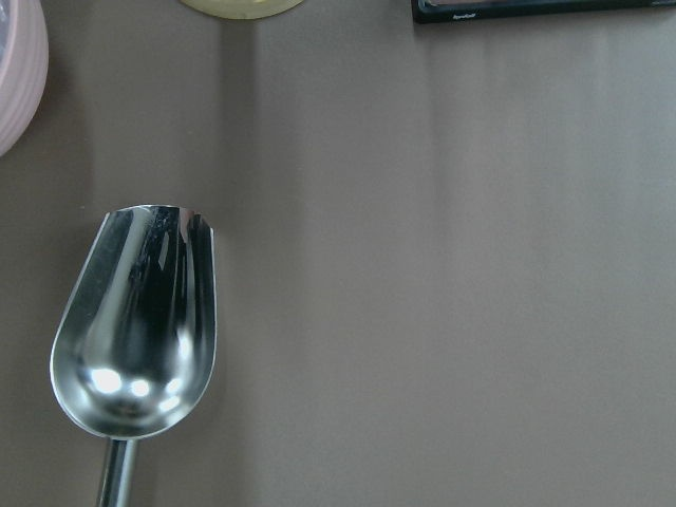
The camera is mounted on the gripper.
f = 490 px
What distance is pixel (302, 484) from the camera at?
0.339 m
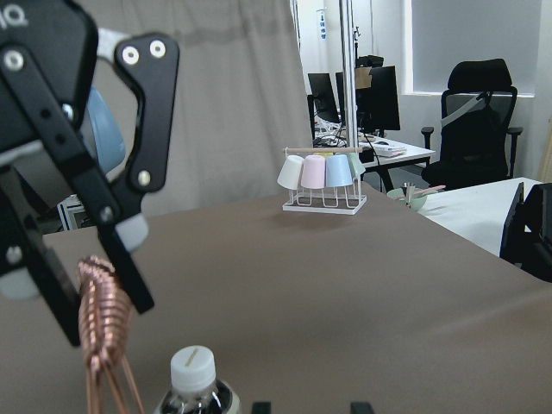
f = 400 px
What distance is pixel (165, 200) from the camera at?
1.894 m
